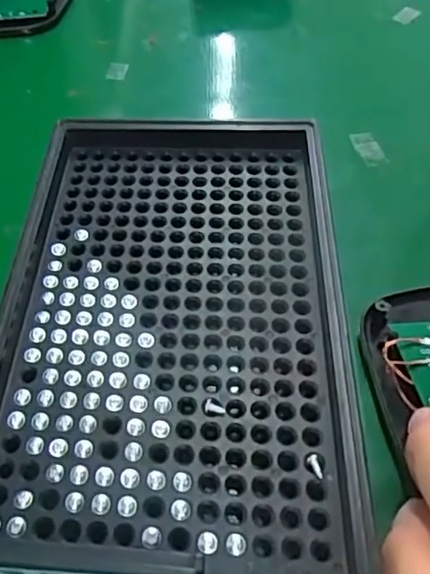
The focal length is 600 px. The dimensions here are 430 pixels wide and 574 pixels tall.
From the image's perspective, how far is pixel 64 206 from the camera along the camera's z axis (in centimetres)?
18.9

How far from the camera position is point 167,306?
0.552ft

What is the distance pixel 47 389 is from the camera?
6.05 inches

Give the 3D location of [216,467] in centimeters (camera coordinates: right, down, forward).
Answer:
(0.0, 4.1, 14.4)

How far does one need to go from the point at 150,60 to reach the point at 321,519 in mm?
203

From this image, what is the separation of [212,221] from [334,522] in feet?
0.292

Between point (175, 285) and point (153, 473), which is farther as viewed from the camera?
point (175, 285)

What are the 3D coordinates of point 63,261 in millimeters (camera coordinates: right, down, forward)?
(-46, -8, 177)

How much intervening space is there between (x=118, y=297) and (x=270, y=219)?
54 mm

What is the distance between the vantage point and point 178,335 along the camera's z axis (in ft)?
0.535

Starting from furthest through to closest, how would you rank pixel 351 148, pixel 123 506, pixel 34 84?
pixel 34 84
pixel 351 148
pixel 123 506

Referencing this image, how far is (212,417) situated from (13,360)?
55 mm

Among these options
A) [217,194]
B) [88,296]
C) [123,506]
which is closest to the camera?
[123,506]

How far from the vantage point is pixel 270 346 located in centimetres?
16.2

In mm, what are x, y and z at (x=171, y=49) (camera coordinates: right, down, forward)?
(-20, -110, 264)

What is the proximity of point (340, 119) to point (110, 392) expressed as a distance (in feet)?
0.497

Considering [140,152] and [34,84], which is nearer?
[140,152]

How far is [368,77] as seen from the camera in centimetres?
25.7

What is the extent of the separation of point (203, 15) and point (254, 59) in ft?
0.168

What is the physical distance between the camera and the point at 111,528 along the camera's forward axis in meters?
0.136

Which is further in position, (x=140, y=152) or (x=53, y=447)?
(x=140, y=152)

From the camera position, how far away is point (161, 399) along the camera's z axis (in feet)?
0.501

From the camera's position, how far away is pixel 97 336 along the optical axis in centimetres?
16.2
